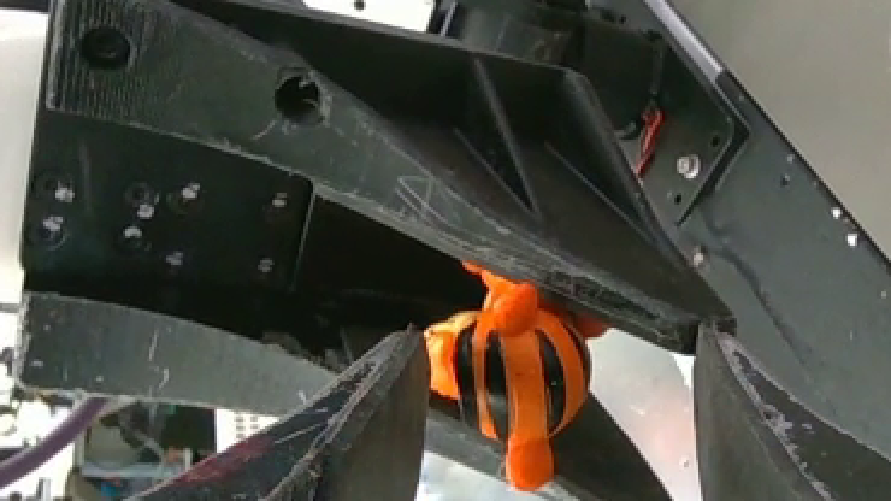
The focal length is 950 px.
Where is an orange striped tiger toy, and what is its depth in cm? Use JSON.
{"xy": [511, 362], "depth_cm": 15.0}
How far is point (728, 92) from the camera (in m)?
0.52
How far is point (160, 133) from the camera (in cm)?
17.4
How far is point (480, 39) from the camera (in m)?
0.48
